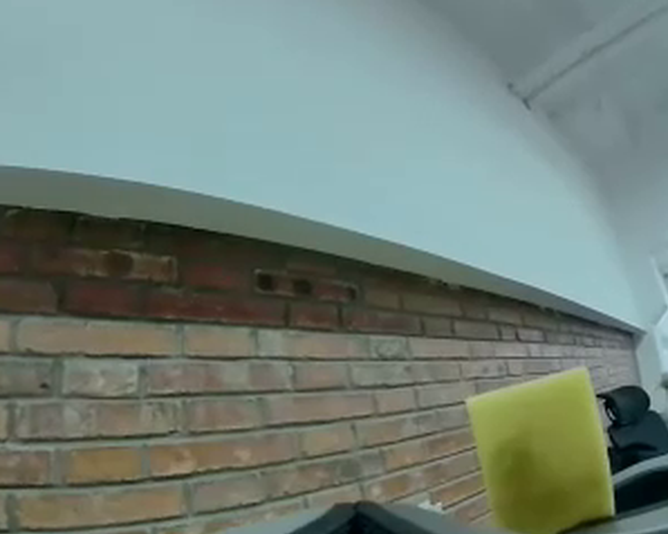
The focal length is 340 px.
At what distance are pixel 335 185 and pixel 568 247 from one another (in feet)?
4.006

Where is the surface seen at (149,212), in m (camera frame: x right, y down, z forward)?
(-0.265, -0.087, 0.464)

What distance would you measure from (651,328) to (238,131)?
126.61 inches

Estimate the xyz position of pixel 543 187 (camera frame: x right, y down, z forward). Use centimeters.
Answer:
(92.5, -38.9, 138.8)

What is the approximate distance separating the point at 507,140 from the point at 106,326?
1504 millimetres

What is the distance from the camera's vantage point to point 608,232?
215.0 cm

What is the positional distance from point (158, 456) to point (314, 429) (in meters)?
0.260

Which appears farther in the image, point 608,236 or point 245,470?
point 608,236

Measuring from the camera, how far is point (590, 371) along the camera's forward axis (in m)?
1.376

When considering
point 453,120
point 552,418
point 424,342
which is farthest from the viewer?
point 453,120

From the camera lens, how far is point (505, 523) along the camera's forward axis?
14.2cm

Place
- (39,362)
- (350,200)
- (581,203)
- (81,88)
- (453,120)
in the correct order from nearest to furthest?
(39,362) < (81,88) < (350,200) < (453,120) < (581,203)

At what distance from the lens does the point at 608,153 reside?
267.0cm

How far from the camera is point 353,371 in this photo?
0.625 metres

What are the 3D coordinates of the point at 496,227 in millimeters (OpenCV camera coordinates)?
(455, -123, 913)

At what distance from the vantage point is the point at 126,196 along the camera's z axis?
421 millimetres

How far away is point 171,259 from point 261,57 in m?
0.436

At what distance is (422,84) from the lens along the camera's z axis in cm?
102.9

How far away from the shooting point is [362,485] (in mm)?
528

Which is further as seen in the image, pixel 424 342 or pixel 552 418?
pixel 424 342

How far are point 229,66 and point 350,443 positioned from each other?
0.722 metres

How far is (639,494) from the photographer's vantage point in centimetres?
13.8

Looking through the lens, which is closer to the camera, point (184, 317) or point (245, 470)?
point (245, 470)
